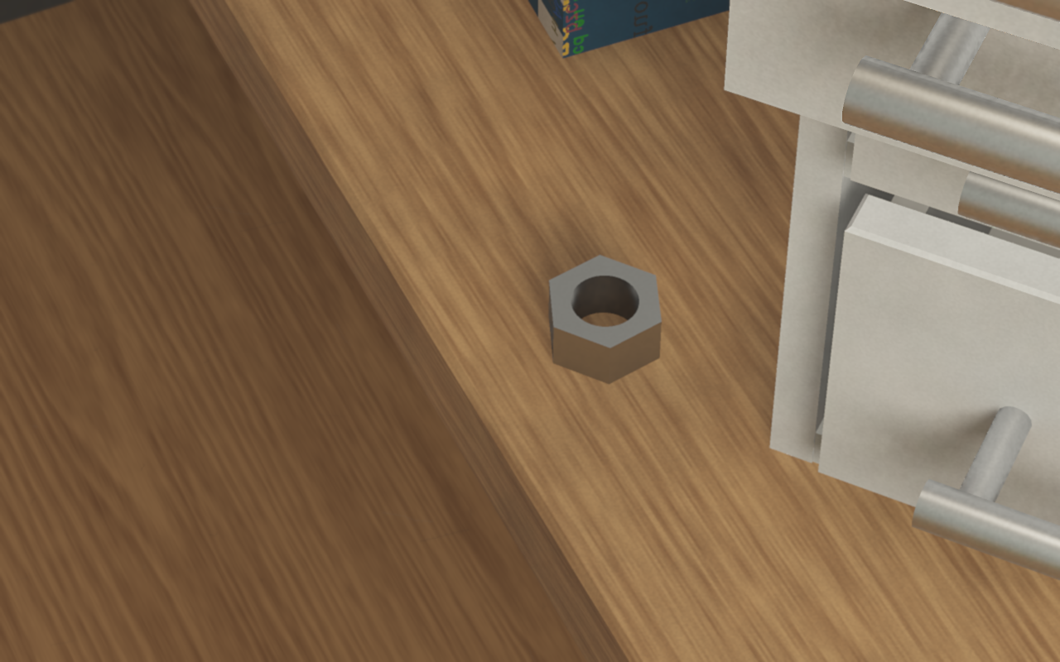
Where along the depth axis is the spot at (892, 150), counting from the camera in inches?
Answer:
About 26.7 in.
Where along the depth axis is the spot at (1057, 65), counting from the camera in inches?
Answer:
About 21.0 in.
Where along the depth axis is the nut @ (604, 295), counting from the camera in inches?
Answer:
About 31.8 in.
